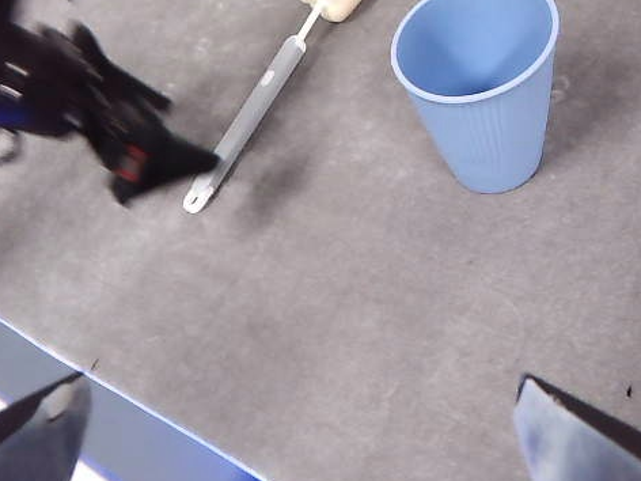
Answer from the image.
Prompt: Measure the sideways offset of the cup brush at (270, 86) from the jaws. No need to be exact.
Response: From here, 1 inch to the left.

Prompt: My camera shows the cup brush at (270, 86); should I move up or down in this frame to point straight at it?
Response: Up, as the camera sees it.

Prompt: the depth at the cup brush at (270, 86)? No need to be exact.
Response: The camera is 19 inches from the cup brush at (270, 86).

